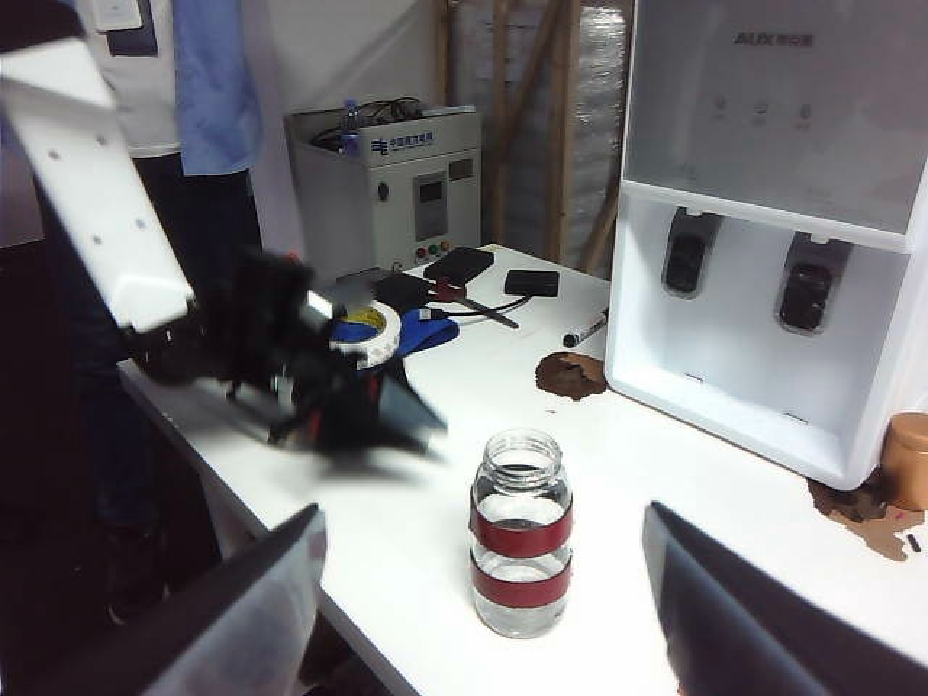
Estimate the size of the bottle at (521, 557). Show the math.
Physical size ≈ 13.4 cm
Edge pixels: (521, 429), (521, 637)
Size in pixels = 637 − 429 = 208 px
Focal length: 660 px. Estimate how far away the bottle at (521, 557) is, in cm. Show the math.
Distance = focal length × physical size / size in pixels = 660 × 13.4 / 208 = 42.5 cm
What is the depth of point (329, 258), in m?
2.25
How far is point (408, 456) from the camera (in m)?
0.60
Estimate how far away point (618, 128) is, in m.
2.41
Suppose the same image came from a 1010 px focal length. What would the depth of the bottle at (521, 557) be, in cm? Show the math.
Distance = focal length × physical size / size in pixels = 1010 × 13.4 / 208 = 65.1 cm
